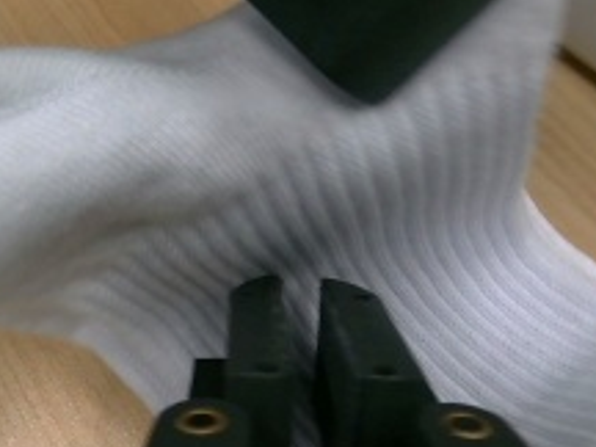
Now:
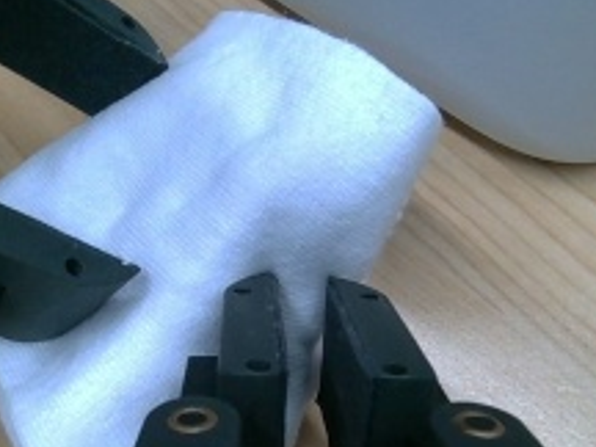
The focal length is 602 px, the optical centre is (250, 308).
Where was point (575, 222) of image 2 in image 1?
out of view
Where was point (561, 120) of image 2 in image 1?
out of view
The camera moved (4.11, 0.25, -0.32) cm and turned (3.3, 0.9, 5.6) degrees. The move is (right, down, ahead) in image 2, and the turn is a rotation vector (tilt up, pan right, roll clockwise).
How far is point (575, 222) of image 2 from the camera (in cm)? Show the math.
In image 1: out of view, so can't triangulate
Depth: about 13.6 cm
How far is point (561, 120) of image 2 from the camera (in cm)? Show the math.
In image 1: out of view, so can't triangulate
Depth: about 13.0 cm
